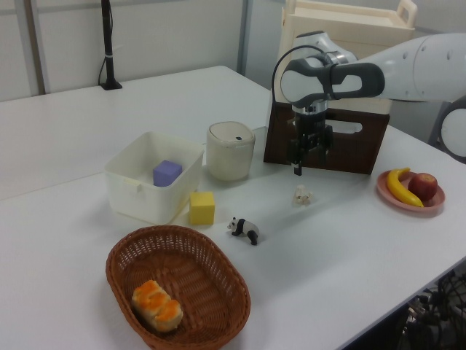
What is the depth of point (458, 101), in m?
0.63
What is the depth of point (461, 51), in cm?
65.9
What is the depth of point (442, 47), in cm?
68.5
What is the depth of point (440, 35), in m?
0.71
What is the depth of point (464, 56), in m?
0.65
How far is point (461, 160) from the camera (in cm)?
63.0
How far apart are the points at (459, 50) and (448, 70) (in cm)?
3.1
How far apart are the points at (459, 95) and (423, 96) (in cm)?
6.0
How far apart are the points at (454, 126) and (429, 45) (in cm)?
16.6
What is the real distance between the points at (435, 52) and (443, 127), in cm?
13.3
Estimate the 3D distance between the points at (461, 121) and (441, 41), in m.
0.16
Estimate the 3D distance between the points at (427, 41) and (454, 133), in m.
0.19
